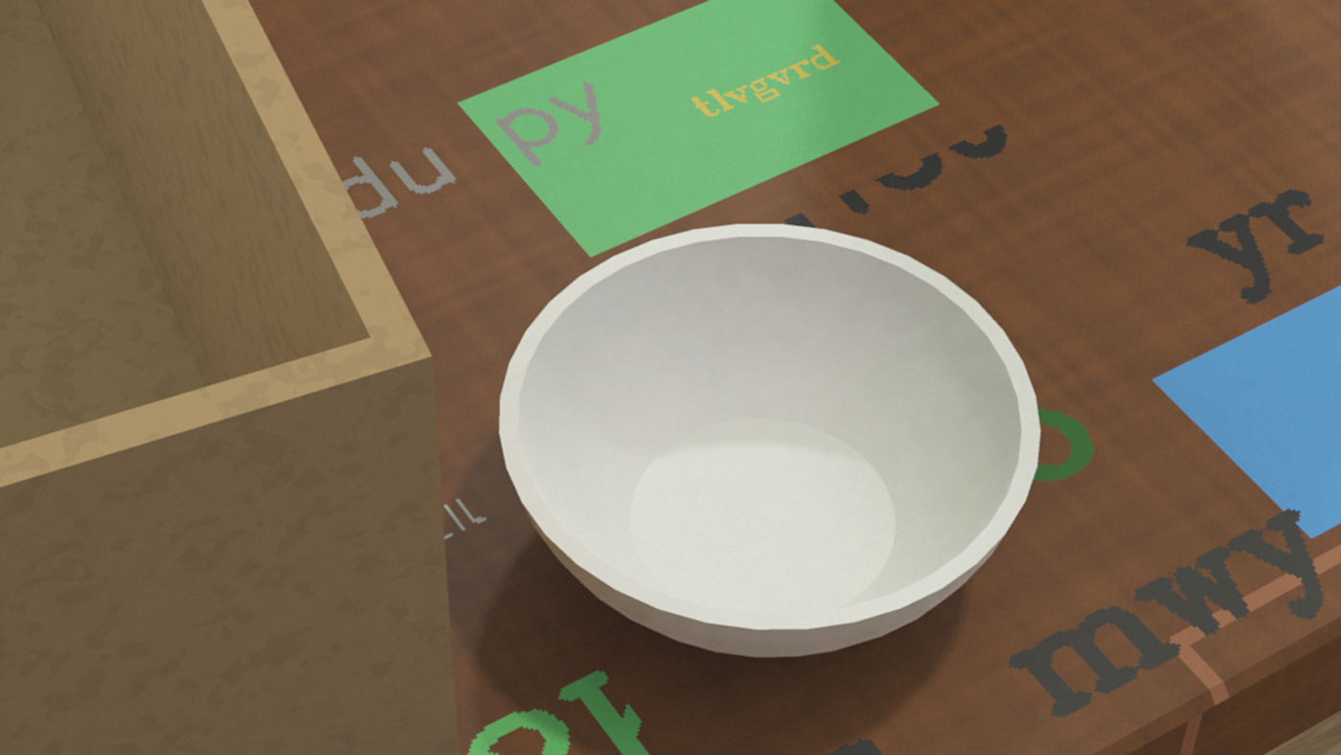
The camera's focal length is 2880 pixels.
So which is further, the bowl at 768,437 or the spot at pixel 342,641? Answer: bowl at 768,437
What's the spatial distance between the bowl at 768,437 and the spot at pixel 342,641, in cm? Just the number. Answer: 13.1
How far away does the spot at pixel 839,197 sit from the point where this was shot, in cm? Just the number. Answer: 54.0
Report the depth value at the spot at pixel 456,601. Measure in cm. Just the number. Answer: 47.5
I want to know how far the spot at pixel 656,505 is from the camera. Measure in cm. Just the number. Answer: 48.4
